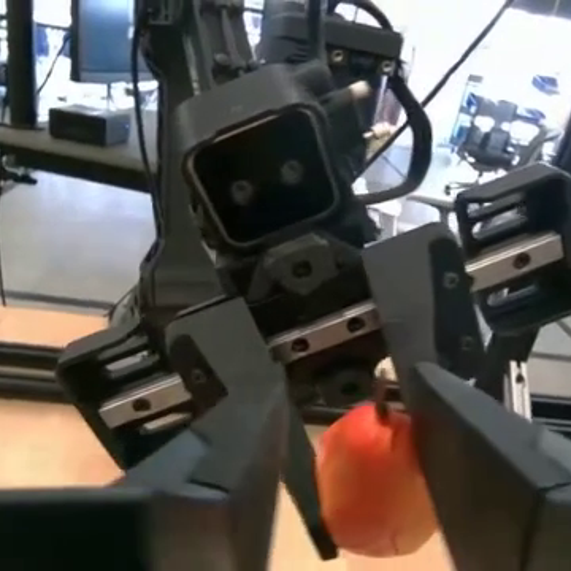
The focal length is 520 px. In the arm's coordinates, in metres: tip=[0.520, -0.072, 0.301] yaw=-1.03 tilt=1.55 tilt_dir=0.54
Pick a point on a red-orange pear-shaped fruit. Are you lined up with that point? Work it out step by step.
Red-orange pear-shaped fruit: at (371, 482)
Where the gripper would land if it went straight down: (335, 415)
Offset right in the image ≈ 0.007 m
Offset up in the image ≈ -0.014 m
Image right, in the arm's axes = (cos(yaw), sin(yaw)) = (cos(-1.03), sin(-1.03)) = (0.515, -0.857)
Image up, in the arm's axes = (-sin(yaw), cos(yaw)) = (0.857, 0.515)
Move = offset right · image right + offset up · image up = 0.007 · (0.515, -0.857) + (-0.014) · (0.857, 0.515) = (-0.008, -0.013) m
New position = tip + move = (0.520, -0.072) + (-0.008, -0.013) = (0.512, -0.085) m
Length of the move = √((-0.008)² + (-0.013)²) = 0.015 m
Lined up (within 0.02 m)? 0.015 < 0.02, so yes
